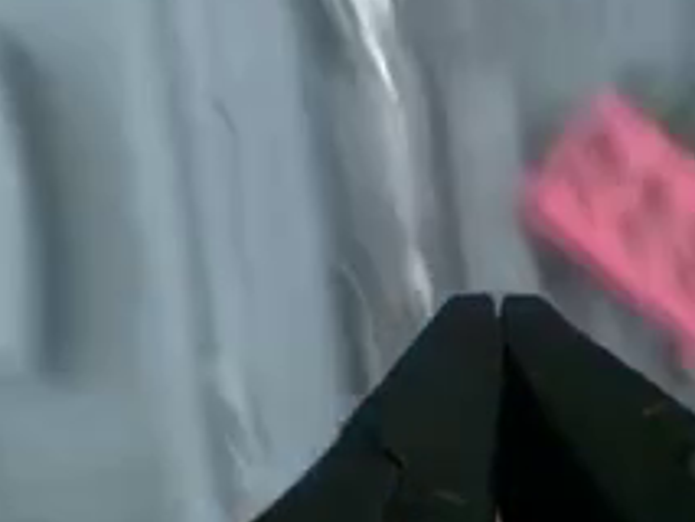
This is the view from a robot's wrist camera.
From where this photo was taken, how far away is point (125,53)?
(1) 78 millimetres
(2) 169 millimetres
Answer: 2
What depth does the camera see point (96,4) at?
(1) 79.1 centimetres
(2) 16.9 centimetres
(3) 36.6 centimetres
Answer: 2
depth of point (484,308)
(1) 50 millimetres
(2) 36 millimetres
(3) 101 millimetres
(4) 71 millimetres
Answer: 3
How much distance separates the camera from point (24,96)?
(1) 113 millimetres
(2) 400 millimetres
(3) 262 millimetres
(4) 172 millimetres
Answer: 4
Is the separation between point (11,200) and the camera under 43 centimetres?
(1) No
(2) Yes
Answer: 2
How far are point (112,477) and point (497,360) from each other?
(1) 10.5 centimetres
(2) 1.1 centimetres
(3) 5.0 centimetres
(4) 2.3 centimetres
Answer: 1
